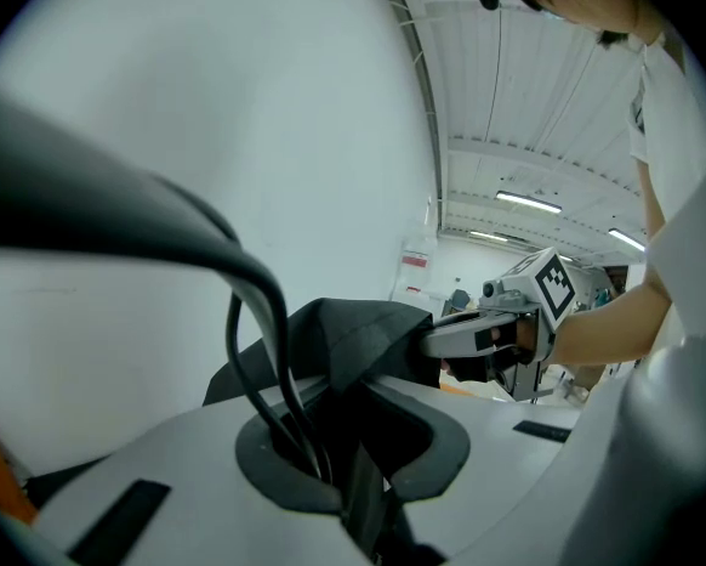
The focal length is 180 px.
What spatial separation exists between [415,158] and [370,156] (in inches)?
35.66

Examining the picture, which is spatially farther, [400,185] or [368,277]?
[400,185]

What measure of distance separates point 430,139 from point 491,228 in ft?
13.315

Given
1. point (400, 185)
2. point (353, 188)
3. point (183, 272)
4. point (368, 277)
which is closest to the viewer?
point (183, 272)

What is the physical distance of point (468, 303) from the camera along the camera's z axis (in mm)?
3679

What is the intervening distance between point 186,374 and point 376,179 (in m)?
0.903

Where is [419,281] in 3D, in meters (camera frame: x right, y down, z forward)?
(0.487, -0.014, 1.314)

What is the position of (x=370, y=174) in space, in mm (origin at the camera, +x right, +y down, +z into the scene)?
(76, -446, 688)

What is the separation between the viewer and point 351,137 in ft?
1.666

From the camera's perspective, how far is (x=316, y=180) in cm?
43.2

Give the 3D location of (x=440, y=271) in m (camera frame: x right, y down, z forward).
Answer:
(2.872, -0.378, 5.695)

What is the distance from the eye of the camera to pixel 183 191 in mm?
184

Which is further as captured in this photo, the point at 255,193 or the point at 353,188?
the point at 353,188

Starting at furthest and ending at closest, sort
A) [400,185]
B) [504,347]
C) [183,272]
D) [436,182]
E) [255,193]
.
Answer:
[436,182]
[400,185]
[255,193]
[183,272]
[504,347]

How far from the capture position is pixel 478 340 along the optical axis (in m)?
0.144

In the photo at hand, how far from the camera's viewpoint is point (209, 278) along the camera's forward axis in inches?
10.16

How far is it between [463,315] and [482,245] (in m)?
6.402

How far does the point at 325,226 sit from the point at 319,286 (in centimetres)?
18.2

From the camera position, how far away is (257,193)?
30.2 centimetres

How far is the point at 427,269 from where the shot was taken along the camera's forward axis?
1284 millimetres

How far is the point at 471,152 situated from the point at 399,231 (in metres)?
1.791

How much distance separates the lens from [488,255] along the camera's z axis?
198.76 inches

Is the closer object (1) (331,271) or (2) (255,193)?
(2) (255,193)
